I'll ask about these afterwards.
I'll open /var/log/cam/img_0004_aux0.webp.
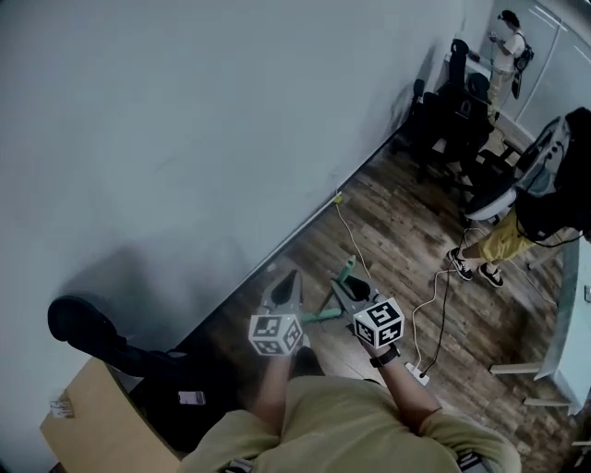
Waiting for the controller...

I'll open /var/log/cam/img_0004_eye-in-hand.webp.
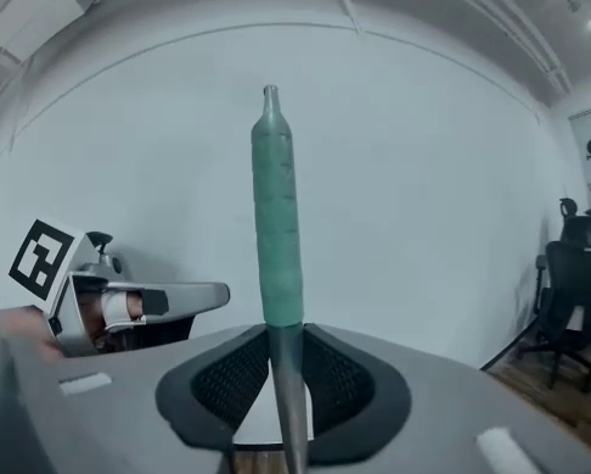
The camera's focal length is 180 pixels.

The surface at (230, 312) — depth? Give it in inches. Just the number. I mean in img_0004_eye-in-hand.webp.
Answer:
24.3
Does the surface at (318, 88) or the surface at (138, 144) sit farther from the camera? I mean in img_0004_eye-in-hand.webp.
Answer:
surface at (318, 88)
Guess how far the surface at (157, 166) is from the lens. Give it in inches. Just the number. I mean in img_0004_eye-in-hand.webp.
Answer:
22.3
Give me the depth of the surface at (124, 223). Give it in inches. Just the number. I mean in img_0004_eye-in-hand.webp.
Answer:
21.5
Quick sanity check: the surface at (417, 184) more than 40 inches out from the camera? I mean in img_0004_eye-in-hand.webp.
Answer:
No.
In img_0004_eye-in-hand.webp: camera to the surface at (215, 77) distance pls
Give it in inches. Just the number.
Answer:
22.5
